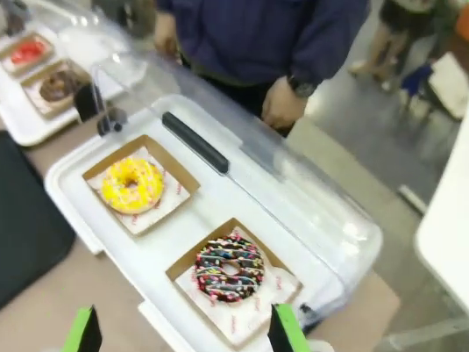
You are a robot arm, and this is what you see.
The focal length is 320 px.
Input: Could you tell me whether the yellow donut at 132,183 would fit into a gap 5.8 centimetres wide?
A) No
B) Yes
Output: A
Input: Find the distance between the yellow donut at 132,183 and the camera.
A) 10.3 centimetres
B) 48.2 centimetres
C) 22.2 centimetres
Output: B
